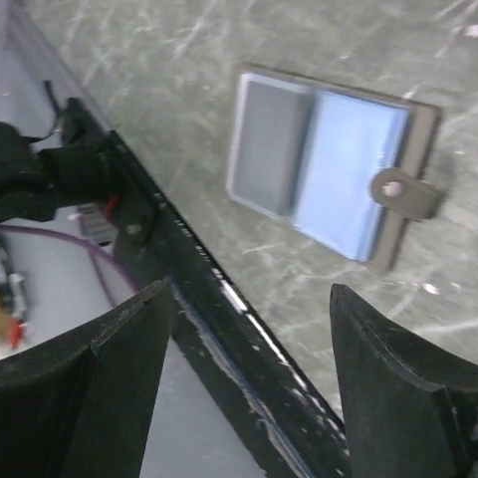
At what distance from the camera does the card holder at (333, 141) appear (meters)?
Its depth is about 0.27 meters.

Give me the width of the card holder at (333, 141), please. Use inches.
Approximately 4 inches.

